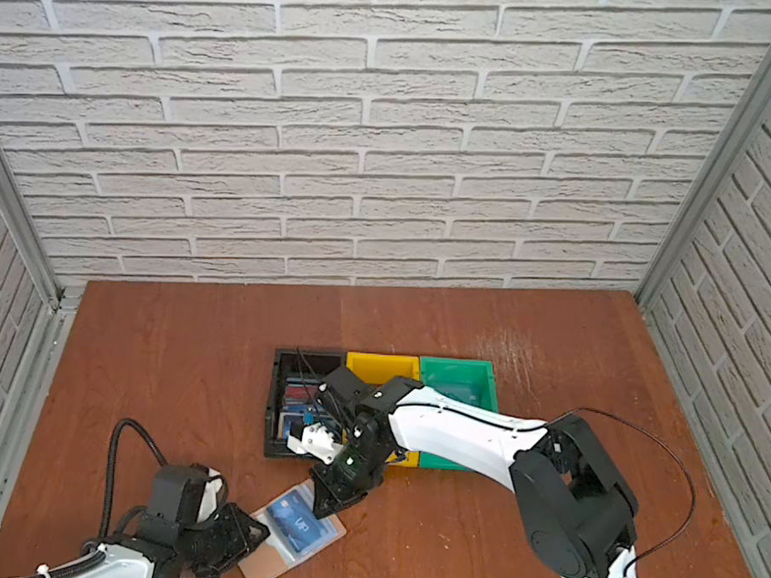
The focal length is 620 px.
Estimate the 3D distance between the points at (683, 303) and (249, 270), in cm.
83.7
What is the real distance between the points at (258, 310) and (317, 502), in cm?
46.2
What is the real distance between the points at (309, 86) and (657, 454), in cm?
81.9
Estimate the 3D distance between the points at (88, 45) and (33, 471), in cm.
65.3
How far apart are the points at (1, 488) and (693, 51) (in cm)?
125.2
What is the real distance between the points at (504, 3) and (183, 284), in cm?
74.9
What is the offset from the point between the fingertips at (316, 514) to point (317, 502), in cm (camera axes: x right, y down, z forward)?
0.1, -2.2, -1.7
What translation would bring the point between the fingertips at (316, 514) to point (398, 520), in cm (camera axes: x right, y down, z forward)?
12.4, 1.5, 2.8
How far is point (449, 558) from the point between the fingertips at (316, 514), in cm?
20.5
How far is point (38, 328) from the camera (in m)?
1.228
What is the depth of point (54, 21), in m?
0.884
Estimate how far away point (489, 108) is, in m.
0.991
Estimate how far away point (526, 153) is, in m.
1.061
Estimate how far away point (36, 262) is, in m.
1.177
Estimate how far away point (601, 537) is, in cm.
55.8
